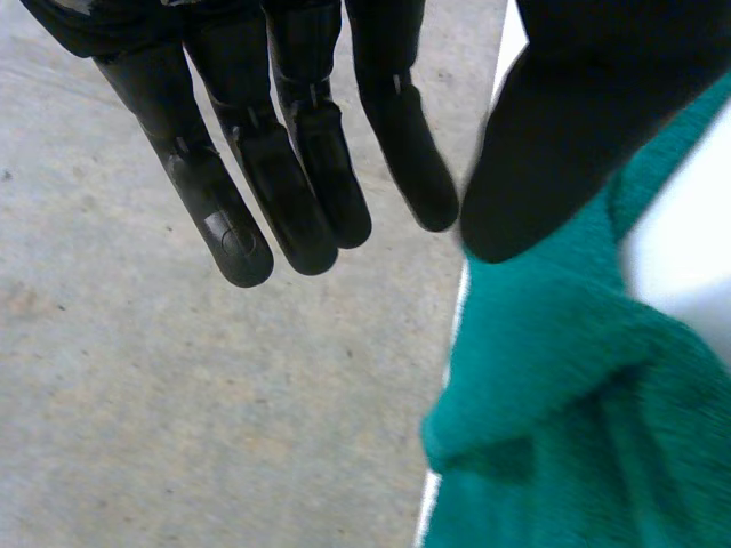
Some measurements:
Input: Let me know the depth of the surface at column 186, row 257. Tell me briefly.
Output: It's about 46.0cm away.
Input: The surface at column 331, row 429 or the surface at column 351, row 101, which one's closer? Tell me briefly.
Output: Should be the surface at column 331, row 429.
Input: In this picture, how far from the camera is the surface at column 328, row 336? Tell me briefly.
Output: About 45.8cm.
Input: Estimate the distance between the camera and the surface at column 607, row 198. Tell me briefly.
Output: It's roughly 21.2cm from the lens.
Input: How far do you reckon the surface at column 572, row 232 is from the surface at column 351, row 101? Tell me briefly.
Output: About 44.3cm.
